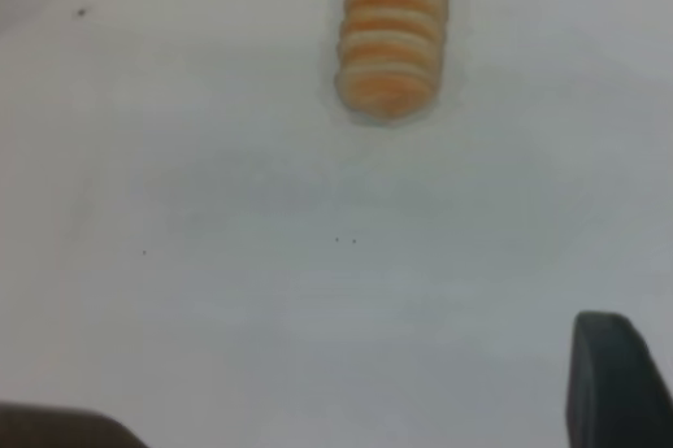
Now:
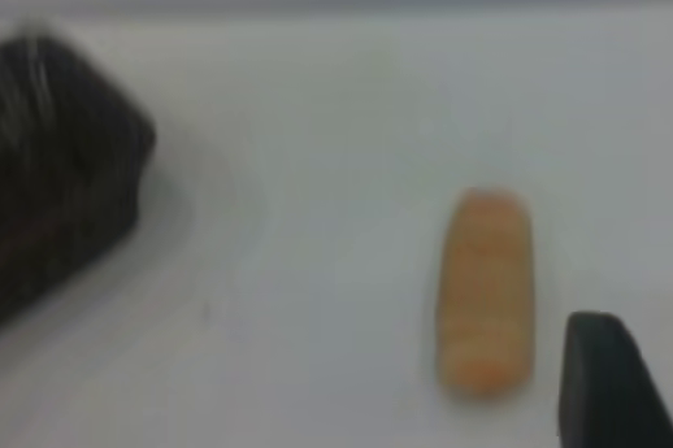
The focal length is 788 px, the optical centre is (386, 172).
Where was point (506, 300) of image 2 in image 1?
[418, 22]
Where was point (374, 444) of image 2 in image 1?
[268, 161]
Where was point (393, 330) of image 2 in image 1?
[294, 50]
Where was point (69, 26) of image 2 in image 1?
out of view
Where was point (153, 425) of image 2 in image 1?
[26, 129]
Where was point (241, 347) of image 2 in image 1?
[124, 55]
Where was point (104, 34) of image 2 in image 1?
out of view
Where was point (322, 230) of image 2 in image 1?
out of view
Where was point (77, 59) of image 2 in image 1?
out of view
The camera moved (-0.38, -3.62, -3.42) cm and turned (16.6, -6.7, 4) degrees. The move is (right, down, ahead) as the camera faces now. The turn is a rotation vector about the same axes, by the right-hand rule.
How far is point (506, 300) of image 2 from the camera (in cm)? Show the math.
Match in image 1: (418, 22)
Lens distortion: small
With the camera's turn undone = (418, 22) rotated by (-16.6, 6.7, -4) degrees = (508, 247)
Shift in y = 247 − 300 = -53 px
Pixels from centre = 247 − 172 = 75 px
Depth = (focal length × move down − pixels from centre × move ahead) / shift = (788 × (-3.62) − 75 × (-3.42)) / (-53) = (-2852.56 − (-256.5)) / (-53) = -2596.06 / (-53) = 49.0 cm
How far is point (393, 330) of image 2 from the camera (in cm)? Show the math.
Match in image 1: (294, 50)
Lens distortion: small
With the camera's turn undone = (294, 50) rotated by (-16.6, 6.7, -4) degrees = (387, 284)
Shift in y = 284 − 330 = -46 px
Pixels from centre = 284 − 172 = 112 px
Depth = (focal length × move down − pixels from centre × move ahead) / shift = (788 × (-3.62) − 112 × (-3.42)) / (-46) = (-2852.56 − (-383.04)) / (-46) = -2469.52 / (-46) = 53.7 cm
